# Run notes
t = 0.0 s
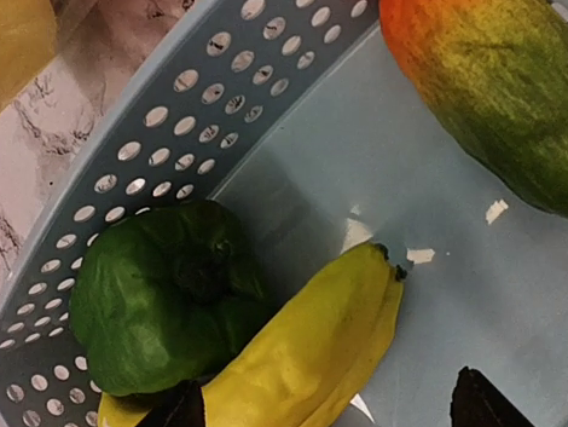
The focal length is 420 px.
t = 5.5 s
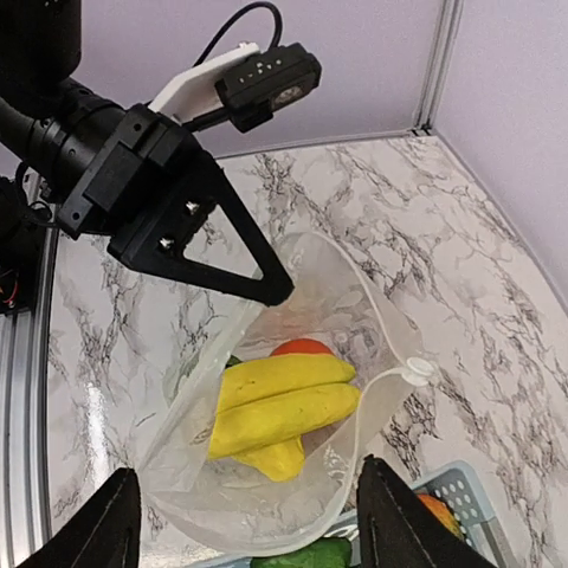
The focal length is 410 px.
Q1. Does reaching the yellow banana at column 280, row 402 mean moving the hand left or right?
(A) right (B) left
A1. (A)

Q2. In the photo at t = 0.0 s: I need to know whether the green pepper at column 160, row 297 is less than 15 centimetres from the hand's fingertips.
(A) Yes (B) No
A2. (A)

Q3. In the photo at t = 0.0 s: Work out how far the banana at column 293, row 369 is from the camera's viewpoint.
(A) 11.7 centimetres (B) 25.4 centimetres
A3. (A)

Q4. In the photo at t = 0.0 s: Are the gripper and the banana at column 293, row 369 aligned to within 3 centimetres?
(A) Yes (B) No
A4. (A)

